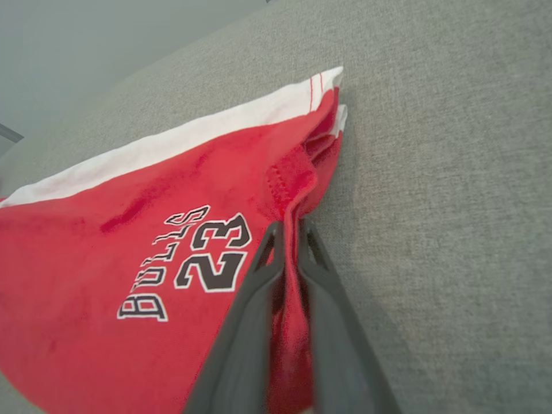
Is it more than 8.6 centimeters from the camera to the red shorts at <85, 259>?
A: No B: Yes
B

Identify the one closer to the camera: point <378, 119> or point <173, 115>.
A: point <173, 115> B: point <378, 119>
B

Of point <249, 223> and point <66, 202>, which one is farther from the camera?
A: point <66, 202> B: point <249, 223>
A

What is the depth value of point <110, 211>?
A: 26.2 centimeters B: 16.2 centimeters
B

